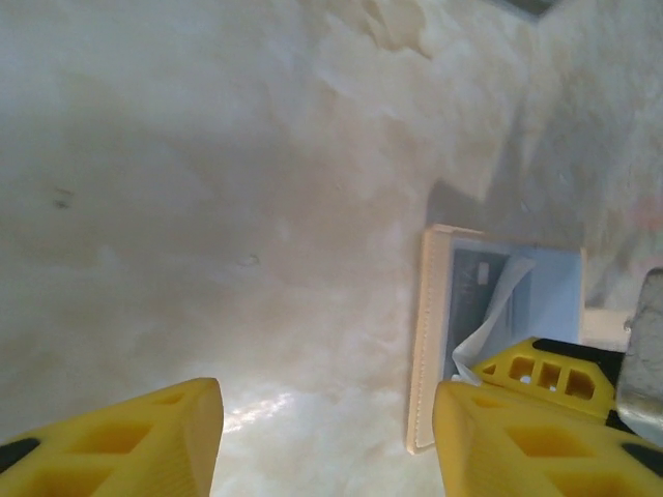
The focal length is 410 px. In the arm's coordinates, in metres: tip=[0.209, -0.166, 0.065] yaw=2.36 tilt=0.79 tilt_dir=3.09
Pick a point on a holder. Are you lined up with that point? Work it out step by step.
Holder: pixel (427, 342)
Where the gripper would land, going straight down: (231, 358)
Offset right in the image ≈ 0.095 m
Offset up in the image ≈ -0.003 m
Image right, in the arm's axes = (cos(yaw), sin(yaw)) = (cos(2.36), sin(2.36)) = (-0.710, 0.704)
Image up, in the arm's axes = (-sin(yaw), cos(yaw)) = (-0.704, -0.710)
Move = offset right × image right + offset up × image up = 0.095 × (-0.710, 0.704) + (-0.003) × (-0.704, -0.710) = (-0.065, 0.069) m
New position = tip + move = (0.209, -0.166) + (-0.065, 0.069) = (0.144, -0.097) m
Distance to move = √((-0.065)² + 0.069²) = 0.095 m
Lined up (within 0.02 m)? 0.095 ≥ 0.02, so no
